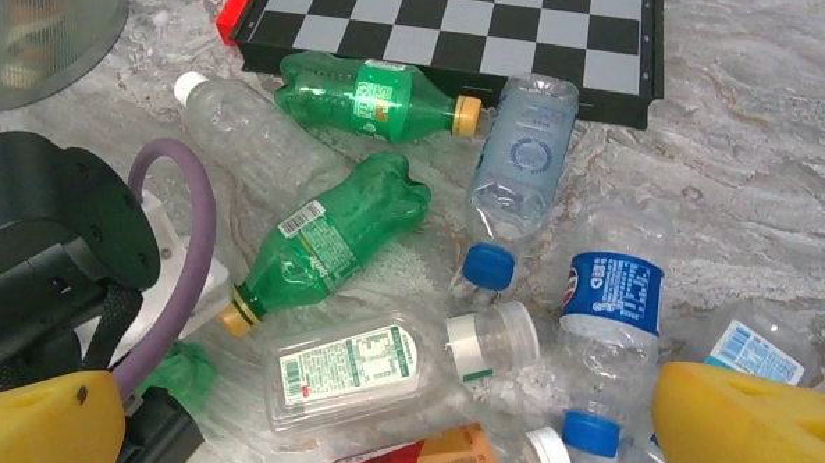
Prompt: If the green bottle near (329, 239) moves right, does it get farther from the gripper?
Response: Nope

Prompt: In the wrist camera image, does the green bottle need to be moved right or left to be at the black-and-white checkerboard near (470, 6)?
Response: right

Prompt: which way does the black-and-white checkerboard near (470, 6) move in the image to get to the green bottle, up or down?
Response: down

Prompt: would the gripper's fingertips end up beyond the black-and-white checkerboard near (470, 6) after going 800 mm forward?
Response: Yep

